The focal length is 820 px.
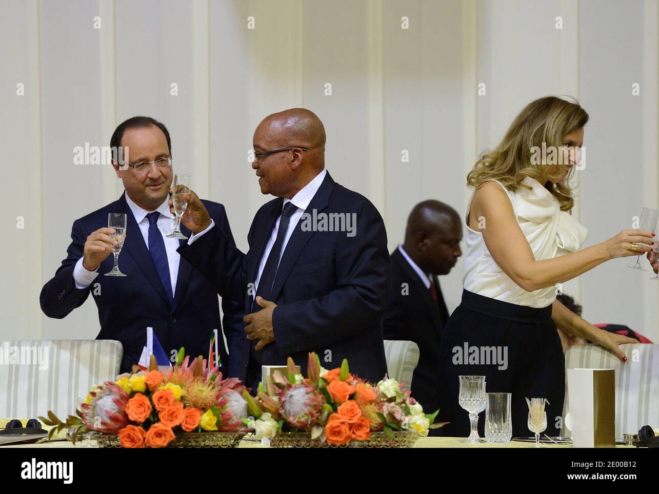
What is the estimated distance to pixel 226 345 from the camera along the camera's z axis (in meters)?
4.32

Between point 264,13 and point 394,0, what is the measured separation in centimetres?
82

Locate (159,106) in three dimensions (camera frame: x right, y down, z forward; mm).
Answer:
(-1041, -860, 5022)

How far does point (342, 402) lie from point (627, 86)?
3925 mm

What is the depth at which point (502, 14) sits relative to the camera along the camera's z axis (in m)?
5.09

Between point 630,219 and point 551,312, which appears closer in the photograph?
point 551,312

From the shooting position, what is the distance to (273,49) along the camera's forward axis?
5136mm

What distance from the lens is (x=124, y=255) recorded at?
133 inches

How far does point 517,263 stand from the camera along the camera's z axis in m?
2.66

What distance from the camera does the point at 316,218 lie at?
278 cm

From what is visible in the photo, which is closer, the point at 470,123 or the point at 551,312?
the point at 551,312

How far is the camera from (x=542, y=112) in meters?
2.89

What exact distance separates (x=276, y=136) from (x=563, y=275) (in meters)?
1.09

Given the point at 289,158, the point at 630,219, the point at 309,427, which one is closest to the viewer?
the point at 309,427

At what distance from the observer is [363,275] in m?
2.72

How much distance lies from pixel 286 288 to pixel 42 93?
3.02 m

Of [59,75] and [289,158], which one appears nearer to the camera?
[289,158]

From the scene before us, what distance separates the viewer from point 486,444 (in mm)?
2157

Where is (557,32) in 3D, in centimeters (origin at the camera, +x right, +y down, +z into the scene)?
(140, -132, 503)

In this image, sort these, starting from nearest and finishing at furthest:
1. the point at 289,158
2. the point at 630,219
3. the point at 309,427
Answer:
1. the point at 309,427
2. the point at 289,158
3. the point at 630,219

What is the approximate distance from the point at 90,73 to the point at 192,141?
30.4 inches

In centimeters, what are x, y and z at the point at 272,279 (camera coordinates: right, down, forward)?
(-20, 11, 283)
